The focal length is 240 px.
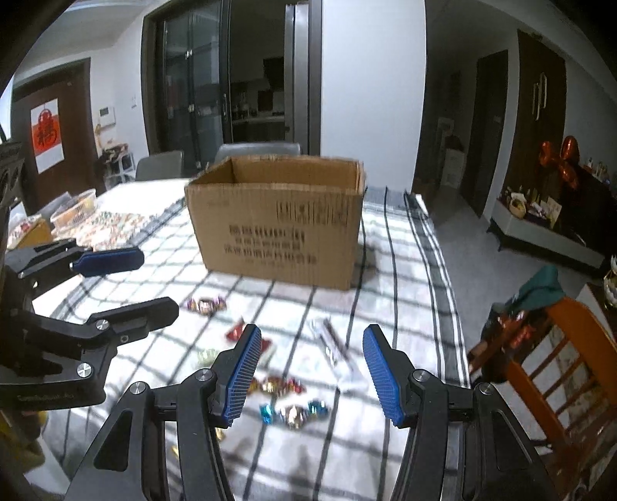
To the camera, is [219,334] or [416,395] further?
[219,334]

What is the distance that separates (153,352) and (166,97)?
84.43 inches

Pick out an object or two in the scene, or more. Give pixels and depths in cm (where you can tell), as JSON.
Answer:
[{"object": "checked cloth", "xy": [408, 239], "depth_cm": 44.6}, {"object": "clear wrapper", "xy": [333, 347]}, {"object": "box", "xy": [277, 219], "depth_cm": 27.5}]

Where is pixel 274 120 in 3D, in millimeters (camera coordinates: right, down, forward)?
(-537, -2061, 2909)

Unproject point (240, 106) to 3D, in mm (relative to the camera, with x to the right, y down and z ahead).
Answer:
(-1181, -2643, 3171)

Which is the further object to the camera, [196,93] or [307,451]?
[196,93]

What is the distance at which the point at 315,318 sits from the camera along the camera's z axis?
28.4 cm

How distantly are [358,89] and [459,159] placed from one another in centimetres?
248.1

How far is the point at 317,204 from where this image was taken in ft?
0.832

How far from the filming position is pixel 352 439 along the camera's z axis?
0.583 ft

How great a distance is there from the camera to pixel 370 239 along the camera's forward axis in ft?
1.442

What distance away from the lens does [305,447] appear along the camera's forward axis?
173mm

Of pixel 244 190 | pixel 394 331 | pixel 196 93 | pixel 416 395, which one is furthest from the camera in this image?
pixel 196 93

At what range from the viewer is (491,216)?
6.189 feet

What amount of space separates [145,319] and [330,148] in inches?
57.01

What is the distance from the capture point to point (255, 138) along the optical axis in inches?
124.11

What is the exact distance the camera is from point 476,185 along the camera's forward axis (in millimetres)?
2348

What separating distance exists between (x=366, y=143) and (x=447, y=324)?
1.262m
